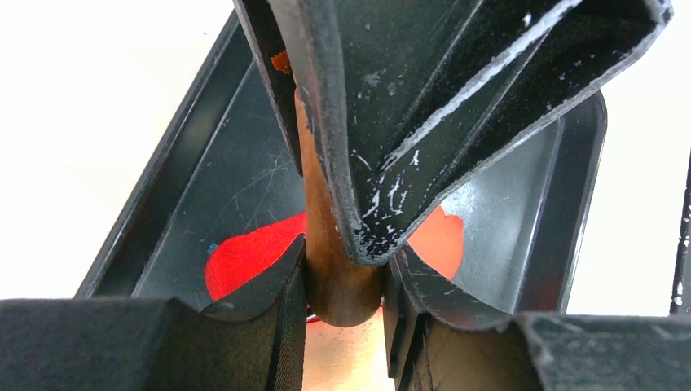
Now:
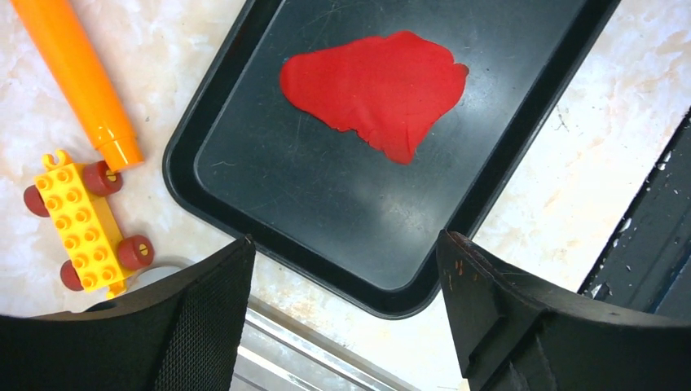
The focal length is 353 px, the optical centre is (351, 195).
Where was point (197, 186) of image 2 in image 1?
out of view
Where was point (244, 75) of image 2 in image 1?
[143, 282]
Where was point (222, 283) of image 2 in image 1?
on the gripper
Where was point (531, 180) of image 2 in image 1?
hidden
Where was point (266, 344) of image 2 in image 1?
out of view
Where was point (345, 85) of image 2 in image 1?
hidden
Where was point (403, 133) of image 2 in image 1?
hidden
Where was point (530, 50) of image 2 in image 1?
[522, 191]
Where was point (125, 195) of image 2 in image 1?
out of view
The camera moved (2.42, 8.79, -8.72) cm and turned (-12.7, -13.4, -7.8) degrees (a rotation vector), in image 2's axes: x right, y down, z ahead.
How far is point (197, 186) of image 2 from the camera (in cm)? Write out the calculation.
In image 1: out of view, so can't triangulate
Estimated depth ≈ 28.9 cm
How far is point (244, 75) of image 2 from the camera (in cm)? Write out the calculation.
In image 1: (143, 282)
Lens distortion: small
Without the rotation = (143, 282) rotated by (12.7, 13.4, 7.8) degrees = (242, 177)
Disparity in y = 177 − 75 = 102 px
Pixels from centre = 177 − 195 = -18 px
Depth = (focal length × move down − pixels from centre × move ahead) ÷ disparity = (353 × 8.79 − (-18) × (-8.72)) ÷ 102 = (3102.87 − 156.96) ÷ 102 = 2945.91 ÷ 102 = 28.9 cm
